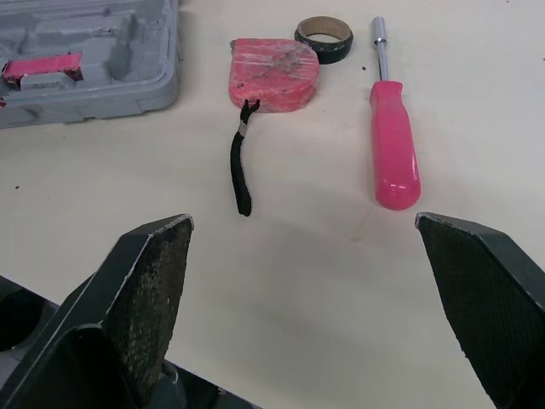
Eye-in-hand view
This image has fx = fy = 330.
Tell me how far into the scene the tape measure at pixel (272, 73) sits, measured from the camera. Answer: 8.6 in.
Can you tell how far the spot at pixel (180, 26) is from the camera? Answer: 11.1 in.
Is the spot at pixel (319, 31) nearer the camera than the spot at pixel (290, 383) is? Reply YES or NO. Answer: NO.
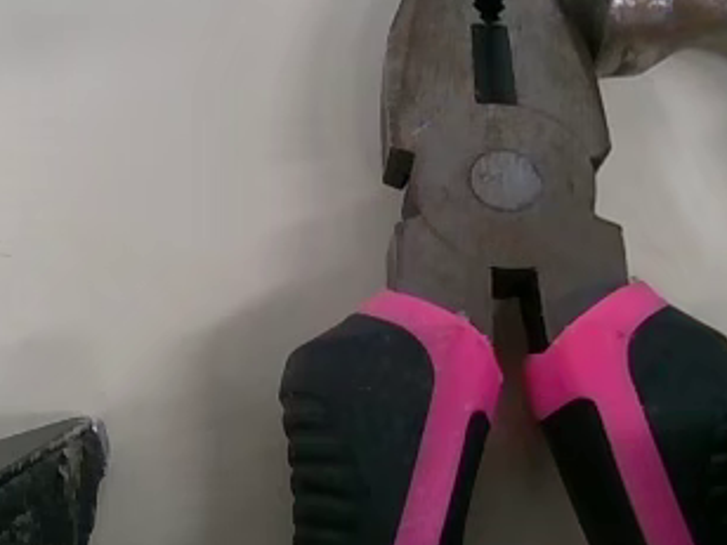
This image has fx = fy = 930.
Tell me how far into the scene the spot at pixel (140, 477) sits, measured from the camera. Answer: 4.1 in.
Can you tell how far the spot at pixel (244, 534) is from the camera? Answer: 4.0 in.
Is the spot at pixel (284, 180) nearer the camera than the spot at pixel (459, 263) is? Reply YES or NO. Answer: NO.
